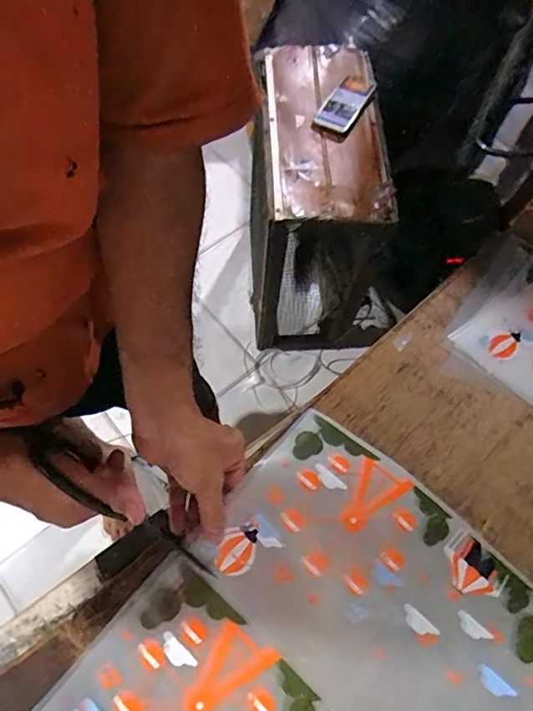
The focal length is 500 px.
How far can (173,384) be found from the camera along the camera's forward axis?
0.403 metres

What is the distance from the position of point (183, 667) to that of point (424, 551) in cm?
24.5

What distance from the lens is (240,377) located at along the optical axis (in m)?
1.393

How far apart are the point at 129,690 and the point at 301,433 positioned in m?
0.269

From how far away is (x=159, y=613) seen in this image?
1.441 feet

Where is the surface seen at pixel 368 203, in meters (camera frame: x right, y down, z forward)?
(0.190, -0.282, 0.927)

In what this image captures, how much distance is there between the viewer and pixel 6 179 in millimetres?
262

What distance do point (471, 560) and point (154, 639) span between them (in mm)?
307

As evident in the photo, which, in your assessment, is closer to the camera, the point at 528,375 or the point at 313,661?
the point at 313,661

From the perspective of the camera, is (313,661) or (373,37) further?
(373,37)

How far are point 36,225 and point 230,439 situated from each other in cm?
23.7

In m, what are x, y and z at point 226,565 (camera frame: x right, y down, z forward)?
(-0.036, 0.191, 0.453)

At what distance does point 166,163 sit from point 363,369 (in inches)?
12.39

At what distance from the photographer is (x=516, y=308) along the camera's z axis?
2.020 ft

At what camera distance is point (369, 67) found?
108.0cm

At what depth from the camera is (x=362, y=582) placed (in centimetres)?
46.9

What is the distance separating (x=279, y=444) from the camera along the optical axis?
504 mm

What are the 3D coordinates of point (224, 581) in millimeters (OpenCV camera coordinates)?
(-38, 204, 450)

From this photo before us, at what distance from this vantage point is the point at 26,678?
421 millimetres

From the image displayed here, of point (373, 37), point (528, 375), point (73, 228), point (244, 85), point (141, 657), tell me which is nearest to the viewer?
point (73, 228)

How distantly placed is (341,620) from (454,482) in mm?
182

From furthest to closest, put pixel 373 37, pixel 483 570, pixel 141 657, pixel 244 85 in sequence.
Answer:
pixel 373 37, pixel 483 570, pixel 141 657, pixel 244 85

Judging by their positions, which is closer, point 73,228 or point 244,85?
point 73,228
